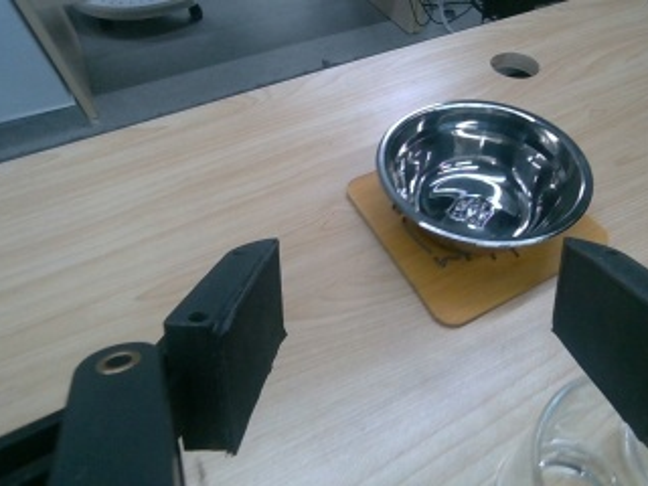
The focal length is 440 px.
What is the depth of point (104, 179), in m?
0.339
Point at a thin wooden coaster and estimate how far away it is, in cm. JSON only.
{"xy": [464, 282], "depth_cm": 27.8}
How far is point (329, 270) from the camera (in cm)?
28.7
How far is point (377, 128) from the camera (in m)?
0.379
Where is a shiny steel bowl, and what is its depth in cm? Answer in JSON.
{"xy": [487, 175], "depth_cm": 32.0}
